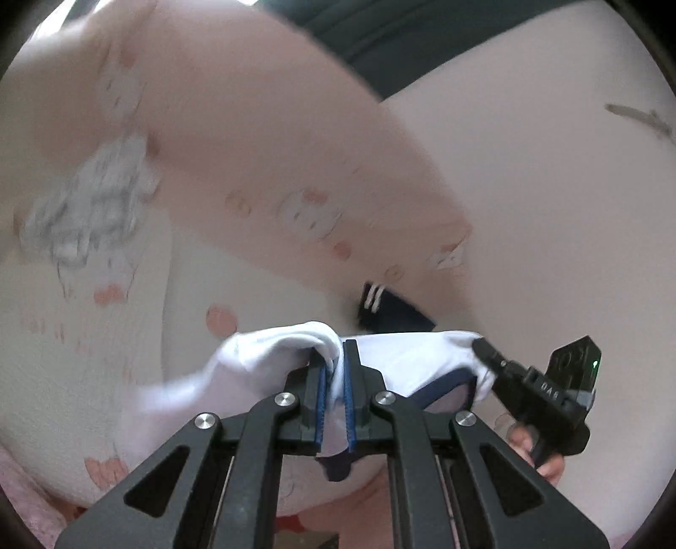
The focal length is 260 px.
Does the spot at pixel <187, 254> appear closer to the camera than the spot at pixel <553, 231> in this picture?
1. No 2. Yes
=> 2
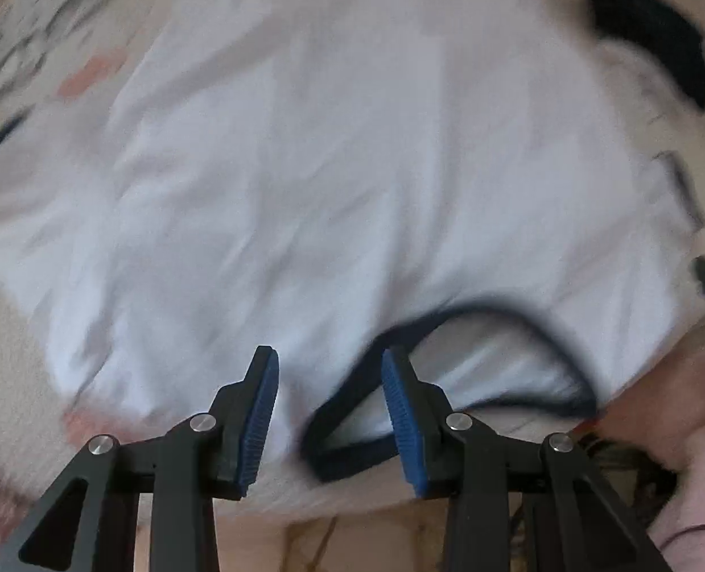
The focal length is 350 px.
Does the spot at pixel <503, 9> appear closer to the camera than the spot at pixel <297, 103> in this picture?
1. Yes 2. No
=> 2
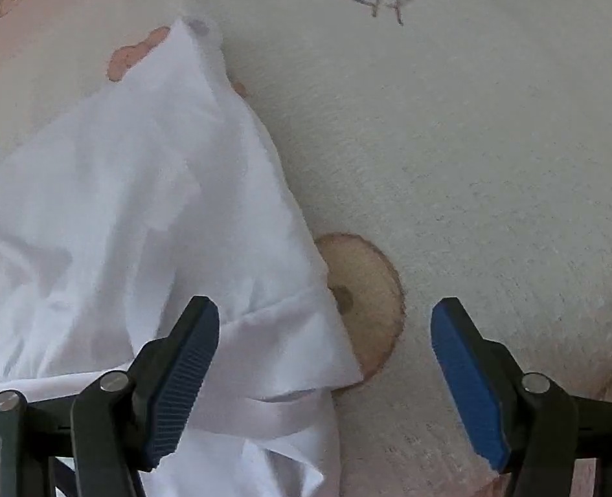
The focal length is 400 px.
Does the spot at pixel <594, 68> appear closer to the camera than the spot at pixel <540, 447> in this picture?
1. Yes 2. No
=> 2
